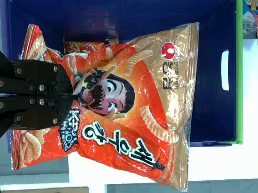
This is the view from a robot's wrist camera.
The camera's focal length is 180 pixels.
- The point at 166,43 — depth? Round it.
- 7 in
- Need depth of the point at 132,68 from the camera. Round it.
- 6 in
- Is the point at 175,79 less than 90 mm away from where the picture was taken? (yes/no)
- no
